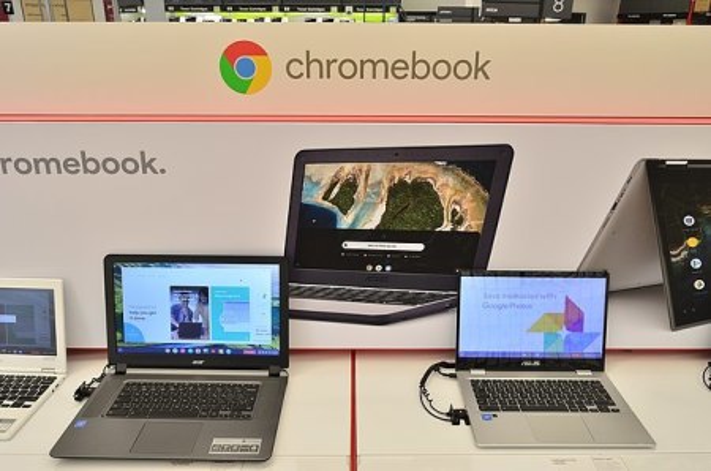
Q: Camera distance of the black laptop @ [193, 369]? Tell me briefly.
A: Roughly 4.6 ft.
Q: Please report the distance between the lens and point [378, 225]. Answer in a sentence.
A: The depth is 4.7 ft.
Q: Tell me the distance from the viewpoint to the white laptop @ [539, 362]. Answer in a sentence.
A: It's 4.6 ft away.
